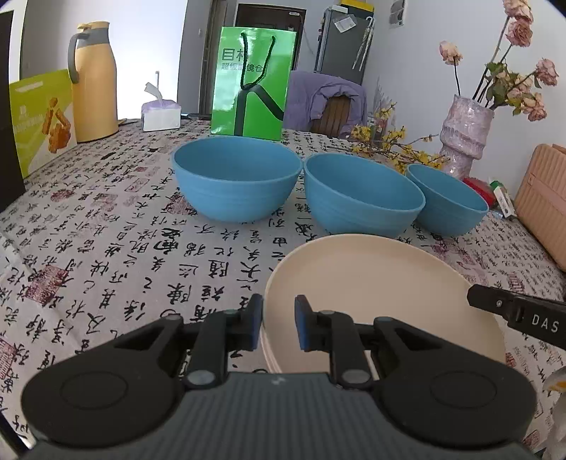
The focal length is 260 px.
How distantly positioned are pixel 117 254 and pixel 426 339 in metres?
0.273

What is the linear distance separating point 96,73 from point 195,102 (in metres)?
3.060

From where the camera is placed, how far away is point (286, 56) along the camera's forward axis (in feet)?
1.662

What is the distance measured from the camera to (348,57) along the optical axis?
254.9 cm

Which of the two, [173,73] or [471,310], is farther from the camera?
[173,73]

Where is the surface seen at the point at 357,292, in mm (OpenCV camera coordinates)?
(69, 50, 222)

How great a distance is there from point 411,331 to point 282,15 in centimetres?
528.1

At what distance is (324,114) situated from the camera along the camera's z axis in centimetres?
118.8

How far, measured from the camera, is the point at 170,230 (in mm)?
284

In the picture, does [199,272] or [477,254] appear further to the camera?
[477,254]

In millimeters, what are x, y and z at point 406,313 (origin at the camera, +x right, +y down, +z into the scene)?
(115, 70, 213)

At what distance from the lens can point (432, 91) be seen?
4.198 feet

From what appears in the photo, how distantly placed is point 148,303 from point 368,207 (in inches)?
8.46

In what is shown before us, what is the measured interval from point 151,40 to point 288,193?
3.039 metres

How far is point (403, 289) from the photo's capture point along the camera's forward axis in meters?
0.224

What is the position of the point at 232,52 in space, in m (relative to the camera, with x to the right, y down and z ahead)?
(-0.109, -0.426, 0.501)

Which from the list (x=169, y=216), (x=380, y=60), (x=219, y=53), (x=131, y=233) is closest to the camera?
(x=131, y=233)

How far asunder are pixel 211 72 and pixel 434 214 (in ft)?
14.085

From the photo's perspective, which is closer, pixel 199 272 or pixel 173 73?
pixel 199 272

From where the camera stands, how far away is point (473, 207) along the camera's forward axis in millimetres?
361

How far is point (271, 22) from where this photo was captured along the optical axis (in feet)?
11.914

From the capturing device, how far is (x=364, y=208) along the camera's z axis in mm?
239

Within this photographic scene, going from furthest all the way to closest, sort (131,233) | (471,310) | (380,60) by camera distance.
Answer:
(380,60), (131,233), (471,310)
